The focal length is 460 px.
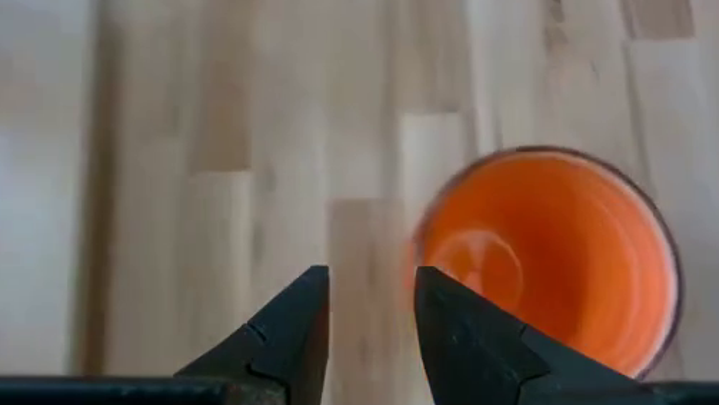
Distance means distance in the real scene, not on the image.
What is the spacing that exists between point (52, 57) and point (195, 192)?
0.325 feet

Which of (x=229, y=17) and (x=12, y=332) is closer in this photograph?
(x=12, y=332)

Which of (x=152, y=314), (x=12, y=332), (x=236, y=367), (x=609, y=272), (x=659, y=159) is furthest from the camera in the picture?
(x=659, y=159)

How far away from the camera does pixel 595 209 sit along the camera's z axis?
0.570 ft

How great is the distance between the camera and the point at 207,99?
27.4cm

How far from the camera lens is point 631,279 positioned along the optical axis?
16.9 centimetres

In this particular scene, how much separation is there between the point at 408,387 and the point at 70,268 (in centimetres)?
17.8

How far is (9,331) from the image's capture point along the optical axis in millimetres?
204

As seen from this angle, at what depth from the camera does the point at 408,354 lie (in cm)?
24.7

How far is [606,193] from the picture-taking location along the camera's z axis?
167 mm

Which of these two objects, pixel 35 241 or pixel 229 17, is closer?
pixel 35 241

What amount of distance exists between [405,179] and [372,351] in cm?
9.6

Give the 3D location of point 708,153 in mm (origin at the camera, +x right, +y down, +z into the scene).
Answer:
(197, -27, 270)

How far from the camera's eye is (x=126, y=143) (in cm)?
26.7

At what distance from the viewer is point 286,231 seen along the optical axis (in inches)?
10.20

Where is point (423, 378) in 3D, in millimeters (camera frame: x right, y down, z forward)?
(34, 93, 245)

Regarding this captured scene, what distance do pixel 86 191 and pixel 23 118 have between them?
1.96 inches

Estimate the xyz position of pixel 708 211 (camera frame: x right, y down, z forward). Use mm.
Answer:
(193, 5, 264)

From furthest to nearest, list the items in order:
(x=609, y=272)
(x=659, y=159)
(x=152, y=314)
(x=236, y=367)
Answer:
(x=659, y=159) > (x=152, y=314) > (x=609, y=272) > (x=236, y=367)

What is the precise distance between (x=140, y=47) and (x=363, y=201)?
0.17 meters

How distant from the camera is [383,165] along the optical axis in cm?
26.7

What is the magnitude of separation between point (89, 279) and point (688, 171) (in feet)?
1.12

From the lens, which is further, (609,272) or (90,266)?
(90,266)
